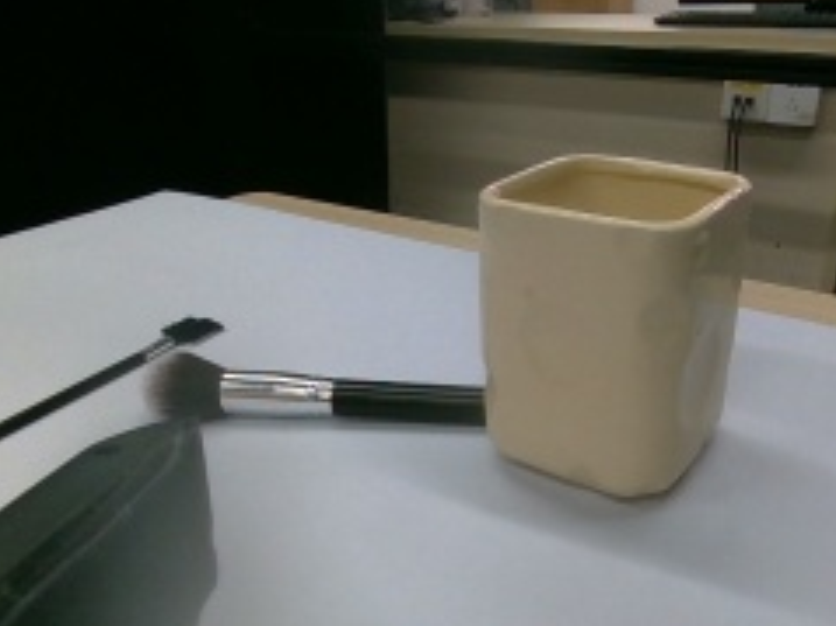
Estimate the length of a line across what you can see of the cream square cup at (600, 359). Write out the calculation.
Real size ~ 13.2 cm
Edges: (590, 486), (617, 158)
Size in the image = sqrt((617 - 590)**2 + (486 - 158)**2) = 329 px
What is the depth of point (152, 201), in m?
0.676
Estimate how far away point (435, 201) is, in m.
1.849
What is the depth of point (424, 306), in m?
0.456
